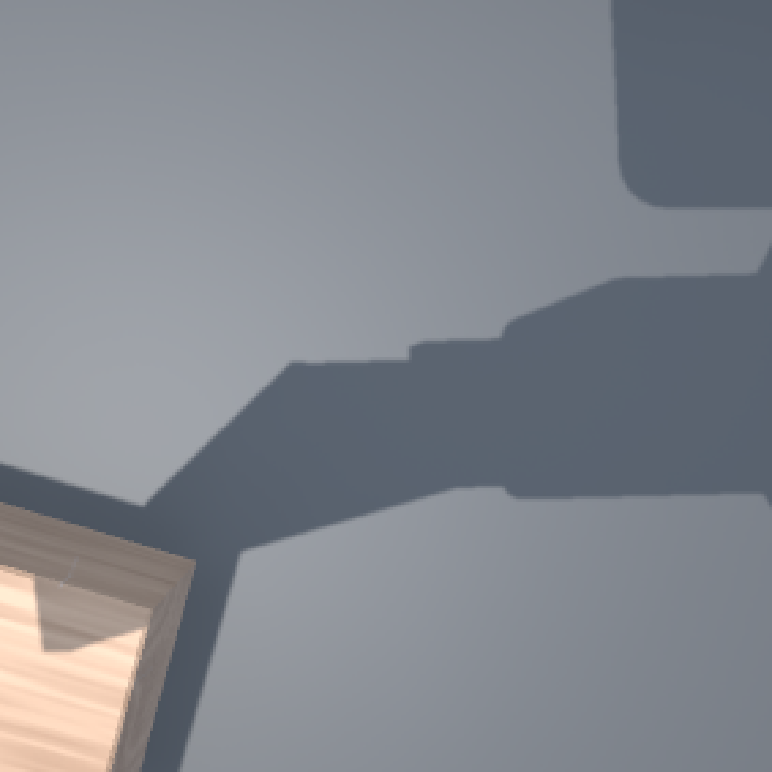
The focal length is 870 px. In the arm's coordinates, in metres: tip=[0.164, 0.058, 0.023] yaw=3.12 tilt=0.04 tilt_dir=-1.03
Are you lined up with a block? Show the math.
Block: pixel (12, 658)
Spot straight below the gripper: (385, 571)
Gap right in the image: about -0.051 m
Gap up in the image: about -0.004 m
Image right, in the arm's axes = (cos(yaw), sin(yaw)) = (cos(3.12), sin(3.12)) = (-1.000, 0.022)
Image up, in the arm's axes = (-sin(yaw), cos(yaw)) = (-0.022, -1.000)
Move = gap right * image right + gap up * image up = -0.051 * (-1.000, 0.022) + (-0.004) * (-0.022, -1.000) = (0.051, 0.003) m
Goal = tip + move = (0.164, 0.058) + (0.051, 0.003) = (0.215, 0.061) m
Distance to move = sqrt(0.051^2 + 0.003^2) = 0.051 m
Lined up (within 0.02 m)? 0.051 >= 0.02, so no
